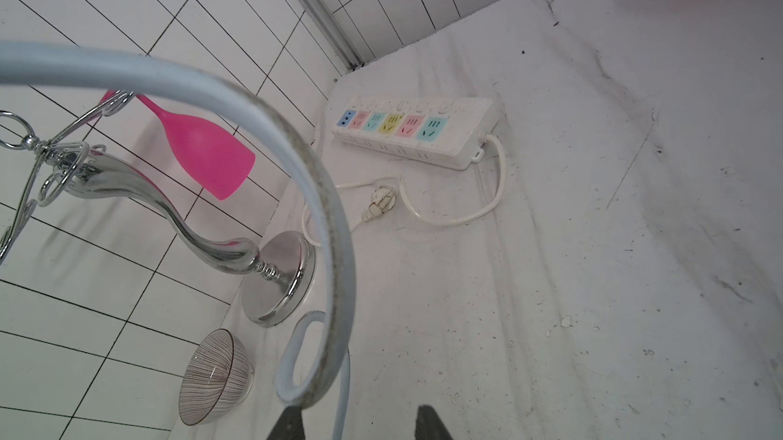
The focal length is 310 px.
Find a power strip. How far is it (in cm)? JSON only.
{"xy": [428, 130], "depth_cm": 38.4}
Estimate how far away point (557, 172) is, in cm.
29.5
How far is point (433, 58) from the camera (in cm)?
50.0
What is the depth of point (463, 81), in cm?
43.1
